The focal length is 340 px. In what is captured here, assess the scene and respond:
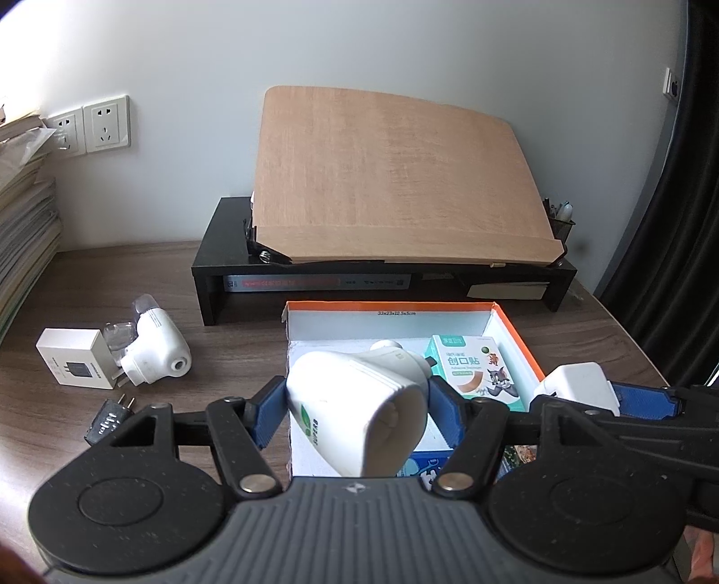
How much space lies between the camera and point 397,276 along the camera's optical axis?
16.49 inches

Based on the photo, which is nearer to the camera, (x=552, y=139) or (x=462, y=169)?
(x=462, y=169)

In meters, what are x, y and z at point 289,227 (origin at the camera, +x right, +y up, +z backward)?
(-0.065, 0.075, -0.306)

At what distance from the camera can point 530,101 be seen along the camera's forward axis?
440 mm

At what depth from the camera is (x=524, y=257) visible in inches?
14.00

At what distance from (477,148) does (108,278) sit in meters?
0.556

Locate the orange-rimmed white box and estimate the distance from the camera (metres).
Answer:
(389, 326), 0.342 metres

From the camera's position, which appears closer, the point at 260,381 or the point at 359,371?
the point at 359,371

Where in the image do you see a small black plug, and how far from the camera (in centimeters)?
(108, 418), 20.6 centimeters

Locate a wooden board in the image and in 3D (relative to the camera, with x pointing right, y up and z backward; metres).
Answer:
(386, 179), at (0.032, 0.144, -0.362)

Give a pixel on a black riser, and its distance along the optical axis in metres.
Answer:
[215, 251], 0.317 metres

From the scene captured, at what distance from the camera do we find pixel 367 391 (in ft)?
0.358

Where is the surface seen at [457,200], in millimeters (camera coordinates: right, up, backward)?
(119, 128, -377)

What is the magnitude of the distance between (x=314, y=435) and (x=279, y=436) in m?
0.151

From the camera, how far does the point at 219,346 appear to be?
0.319m

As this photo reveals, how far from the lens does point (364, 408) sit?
10.5 centimetres

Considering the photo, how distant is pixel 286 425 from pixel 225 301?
7.12 inches

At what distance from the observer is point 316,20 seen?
32.7 centimetres

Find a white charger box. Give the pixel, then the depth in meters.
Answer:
(74, 363), 0.219 meters

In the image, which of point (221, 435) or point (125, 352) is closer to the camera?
point (221, 435)

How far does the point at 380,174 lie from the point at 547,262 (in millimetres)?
228

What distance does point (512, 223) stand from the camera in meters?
0.387
